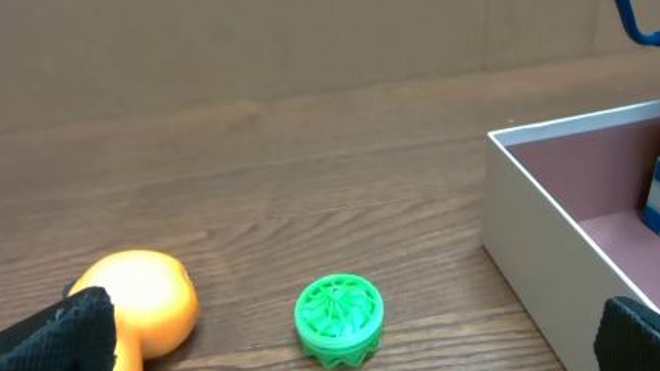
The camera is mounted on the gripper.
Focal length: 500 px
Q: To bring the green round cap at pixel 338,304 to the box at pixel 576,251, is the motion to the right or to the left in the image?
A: right
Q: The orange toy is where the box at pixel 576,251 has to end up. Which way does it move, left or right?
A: left
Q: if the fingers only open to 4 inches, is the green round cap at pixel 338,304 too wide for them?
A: no
